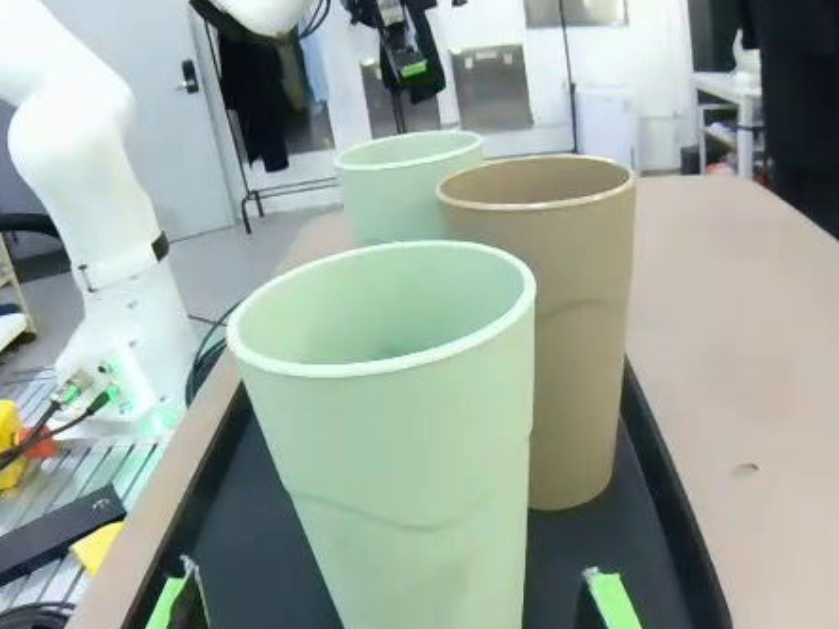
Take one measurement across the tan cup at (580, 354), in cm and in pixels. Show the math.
Physical span ≈ 16.0 cm
Edge pixels: (529, 158), (612, 473)
Span in the image = √((612 - 529)² + (473 - 158)²) = 326 px
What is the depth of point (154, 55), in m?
3.436
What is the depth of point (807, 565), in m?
0.266
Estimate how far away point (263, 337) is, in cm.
20.3
